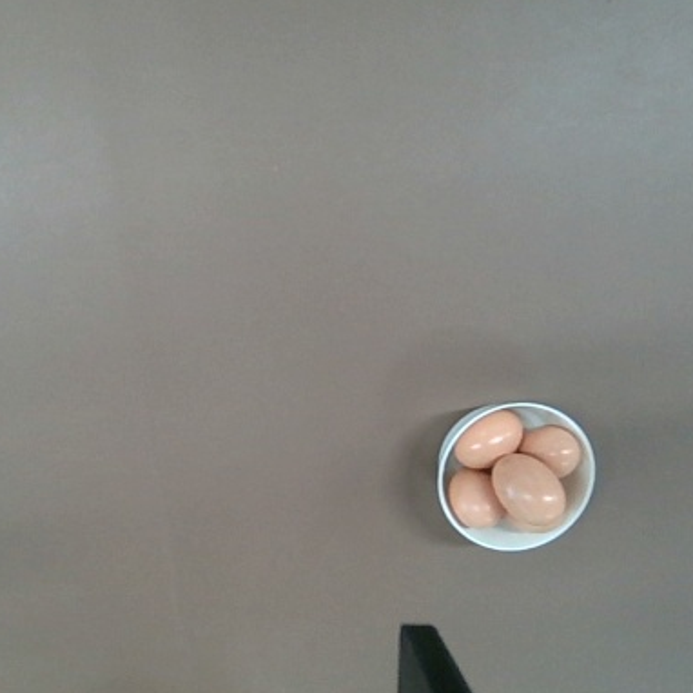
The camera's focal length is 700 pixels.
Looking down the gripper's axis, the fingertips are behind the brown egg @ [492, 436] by 36.4 cm.
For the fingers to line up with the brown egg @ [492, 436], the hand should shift 20.1 cm to the right.
